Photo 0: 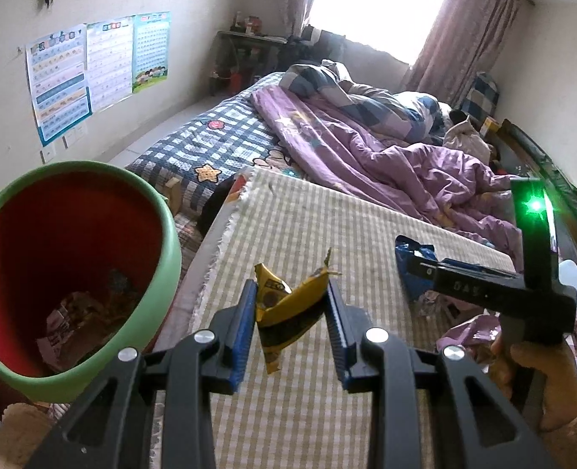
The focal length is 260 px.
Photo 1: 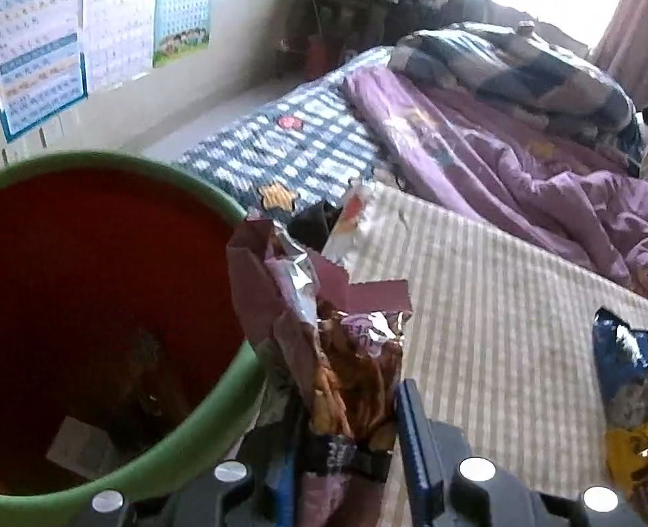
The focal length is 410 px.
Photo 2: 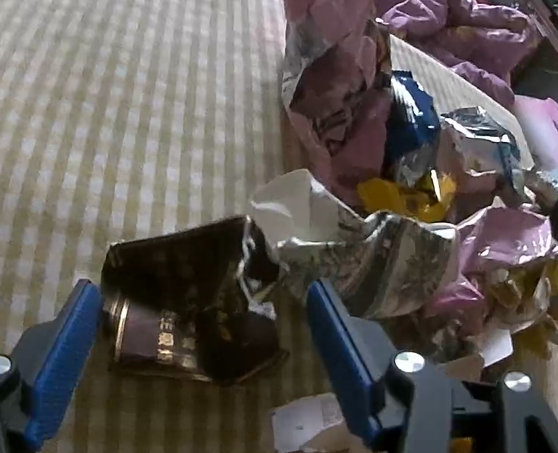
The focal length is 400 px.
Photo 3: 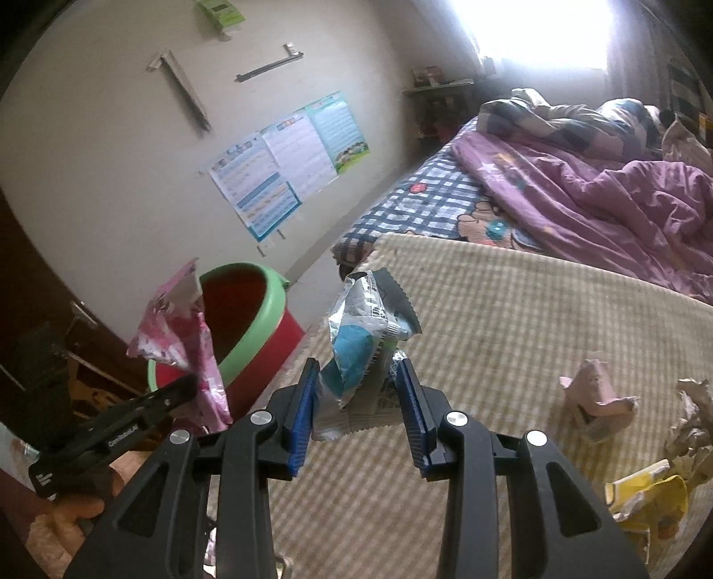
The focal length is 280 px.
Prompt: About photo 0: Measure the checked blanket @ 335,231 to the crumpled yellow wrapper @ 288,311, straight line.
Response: roughly 0.23 m

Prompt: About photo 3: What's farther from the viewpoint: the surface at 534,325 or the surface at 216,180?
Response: The surface at 216,180 is more distant.

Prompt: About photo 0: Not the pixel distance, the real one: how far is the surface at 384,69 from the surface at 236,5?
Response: Close to 1.73 m.

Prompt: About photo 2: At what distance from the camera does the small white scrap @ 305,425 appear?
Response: Maybe 0.12 m.

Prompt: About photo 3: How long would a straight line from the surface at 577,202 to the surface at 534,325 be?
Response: Around 0.78 m, point to point.

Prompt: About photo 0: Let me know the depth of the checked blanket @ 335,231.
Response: Depth: 0.33 m.

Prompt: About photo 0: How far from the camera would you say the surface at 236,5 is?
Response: I'd estimate 1.90 m.

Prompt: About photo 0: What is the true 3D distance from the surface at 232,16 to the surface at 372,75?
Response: Looks like 1.64 m.

